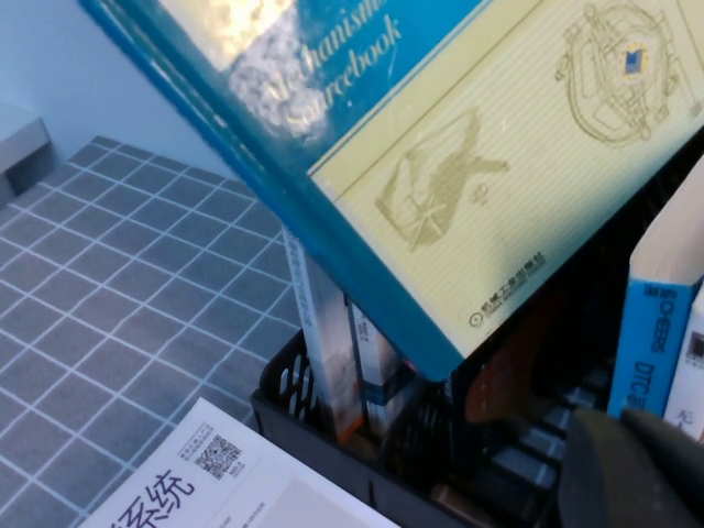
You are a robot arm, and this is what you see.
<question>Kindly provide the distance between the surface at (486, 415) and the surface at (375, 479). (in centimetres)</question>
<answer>9.3 cm.</answer>
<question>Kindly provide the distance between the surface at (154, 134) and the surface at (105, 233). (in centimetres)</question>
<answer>13.6 cm.</answer>
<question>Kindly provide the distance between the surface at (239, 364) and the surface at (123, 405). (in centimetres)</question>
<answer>8.7 cm.</answer>
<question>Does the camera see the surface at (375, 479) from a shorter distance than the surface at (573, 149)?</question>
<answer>No.</answer>
